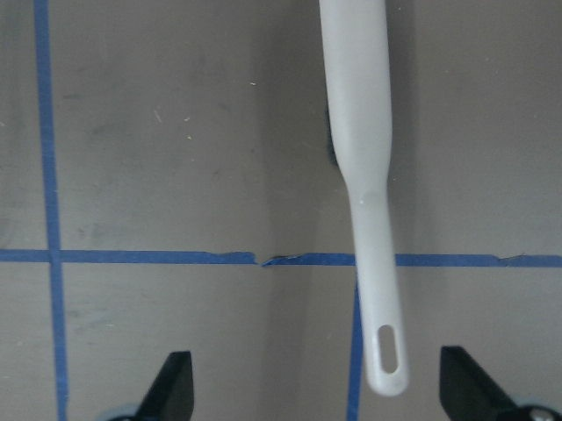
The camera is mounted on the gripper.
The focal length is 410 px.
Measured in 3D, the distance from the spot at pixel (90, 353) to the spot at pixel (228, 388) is 114 mm.
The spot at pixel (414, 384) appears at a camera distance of 336 mm.
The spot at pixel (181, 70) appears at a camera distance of 293 mm.
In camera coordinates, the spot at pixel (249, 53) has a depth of 292 mm.
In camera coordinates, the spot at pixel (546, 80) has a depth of 299 mm.
